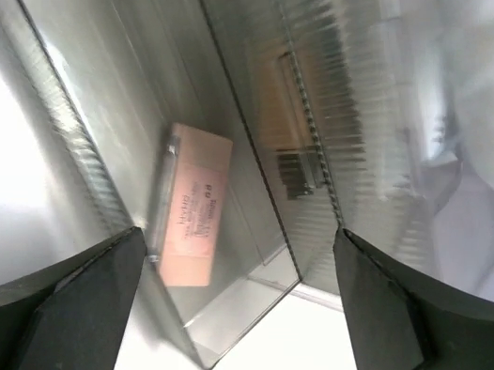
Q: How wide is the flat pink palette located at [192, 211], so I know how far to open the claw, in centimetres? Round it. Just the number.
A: 5
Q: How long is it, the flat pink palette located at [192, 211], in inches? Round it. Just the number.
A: 4
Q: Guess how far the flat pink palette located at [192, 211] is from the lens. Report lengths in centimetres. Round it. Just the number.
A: 25
